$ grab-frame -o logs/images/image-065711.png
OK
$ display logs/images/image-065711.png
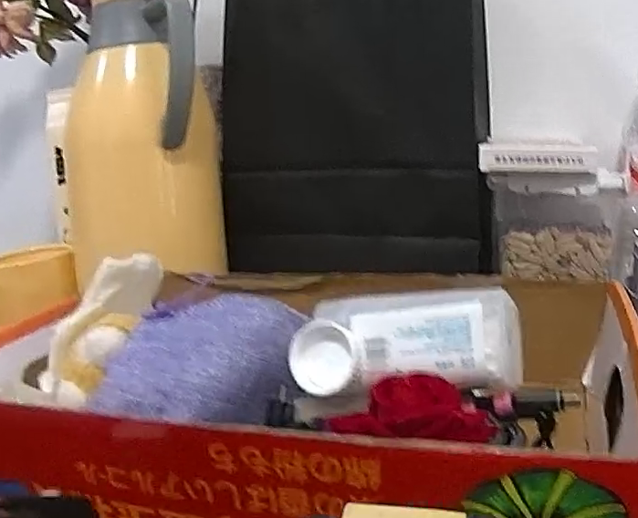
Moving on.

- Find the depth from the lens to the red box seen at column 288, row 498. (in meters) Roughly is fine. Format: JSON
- {"answer_m": 0.21}
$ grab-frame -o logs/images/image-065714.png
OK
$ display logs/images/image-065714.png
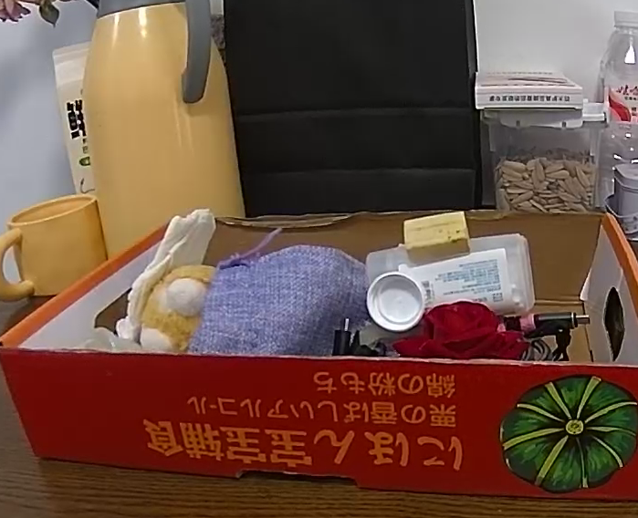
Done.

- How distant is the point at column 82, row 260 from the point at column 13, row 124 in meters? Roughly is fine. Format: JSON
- {"answer_m": 0.42}
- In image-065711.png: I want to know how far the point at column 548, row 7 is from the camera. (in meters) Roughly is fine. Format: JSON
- {"answer_m": 0.63}
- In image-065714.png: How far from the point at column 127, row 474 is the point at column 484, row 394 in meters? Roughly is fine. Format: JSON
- {"answer_m": 0.19}
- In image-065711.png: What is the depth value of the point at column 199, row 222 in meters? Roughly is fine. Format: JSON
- {"answer_m": 0.57}
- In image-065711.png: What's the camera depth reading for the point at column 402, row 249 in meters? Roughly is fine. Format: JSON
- {"answer_m": 0.61}
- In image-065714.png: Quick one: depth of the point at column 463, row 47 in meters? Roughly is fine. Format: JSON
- {"answer_m": 0.61}
